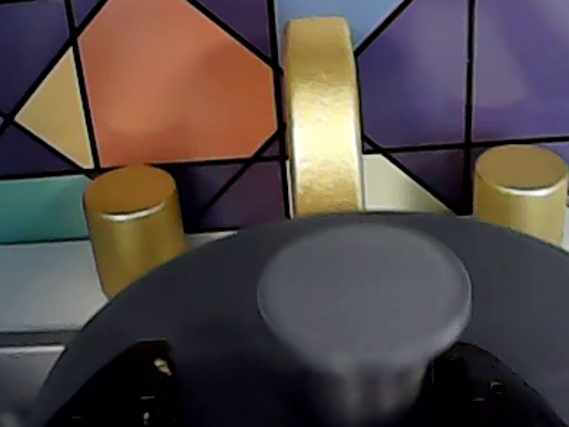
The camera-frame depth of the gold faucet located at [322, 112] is 211mm.
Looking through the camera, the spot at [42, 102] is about 283mm away.
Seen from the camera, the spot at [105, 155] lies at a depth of 293mm.
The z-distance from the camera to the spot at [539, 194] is 254mm.
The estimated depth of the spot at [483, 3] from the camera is 270mm.
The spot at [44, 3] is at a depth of 266mm.
